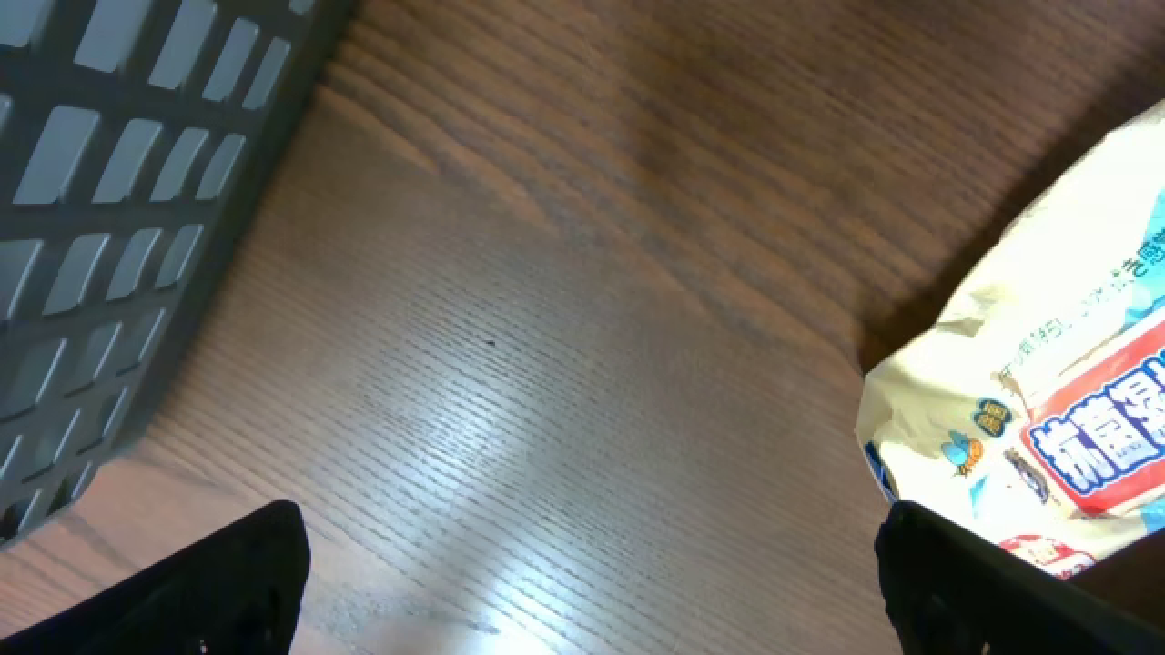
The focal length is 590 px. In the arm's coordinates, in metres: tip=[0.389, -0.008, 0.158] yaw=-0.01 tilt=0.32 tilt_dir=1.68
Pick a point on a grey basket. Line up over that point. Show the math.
Grey basket: at (155, 88)
Going straight down, the gripper lands at: (598, 354)
Gap right in the picture ≈ -0.115 m
Gap up in the picture ≈ 0.087 m
Picture right, in the arm's axes = (cos(yaw), sin(yaw)) = (cos(-0.01), sin(-0.01)) = (1.000, -0.010)
Picture up, in the arm's axes = (-sin(yaw), cos(yaw)) = (0.010, 1.000)
Move = gap right × picture right + gap up × picture up = -0.115 × (1.000, -0.010) + 0.087 × (0.010, 1.000) = (-0.114, 0.088) m
New position = tip + move = (0.389, -0.008) + (-0.114, 0.088) = (0.275, 0.080) m
Length of the move = √((-0.114)² + 0.088²) = 0.144 m
Lined up before the move (within 0.02 m)? 0.144 ≥ 0.02, so no
